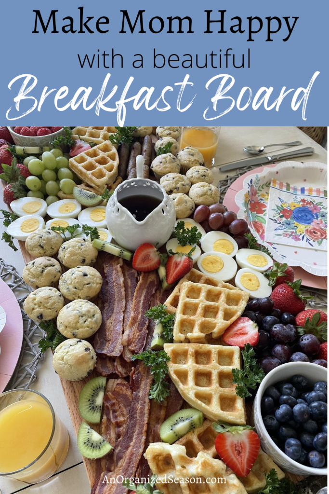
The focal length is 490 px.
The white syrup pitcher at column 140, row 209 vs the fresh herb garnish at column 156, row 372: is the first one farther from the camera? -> yes
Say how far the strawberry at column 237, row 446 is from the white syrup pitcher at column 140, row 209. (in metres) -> Estimated: 0.314 m.
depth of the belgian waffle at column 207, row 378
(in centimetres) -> Its depth is about 57.1 cm.
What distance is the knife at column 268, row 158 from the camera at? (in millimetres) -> I'd estimate 922 mm.
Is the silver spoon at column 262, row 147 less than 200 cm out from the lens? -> yes
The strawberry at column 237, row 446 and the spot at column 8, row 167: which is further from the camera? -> Looks like the spot at column 8, row 167.
